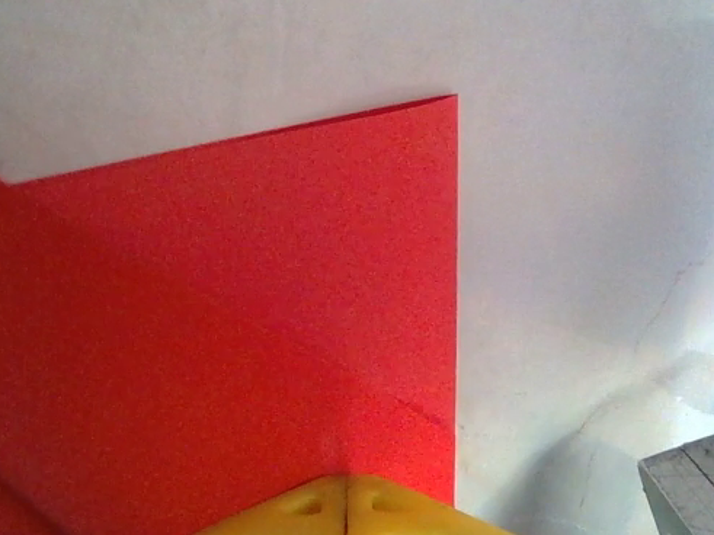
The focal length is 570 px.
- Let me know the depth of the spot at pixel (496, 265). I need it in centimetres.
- 10.7 cm
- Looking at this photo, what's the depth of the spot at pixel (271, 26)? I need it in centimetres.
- 6.3 cm
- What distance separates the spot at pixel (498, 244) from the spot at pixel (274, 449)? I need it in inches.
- 2.2 in
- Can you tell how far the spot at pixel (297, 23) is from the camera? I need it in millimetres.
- 65 mm
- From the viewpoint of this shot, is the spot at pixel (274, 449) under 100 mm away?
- Yes
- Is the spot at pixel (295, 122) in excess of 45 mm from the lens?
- Yes
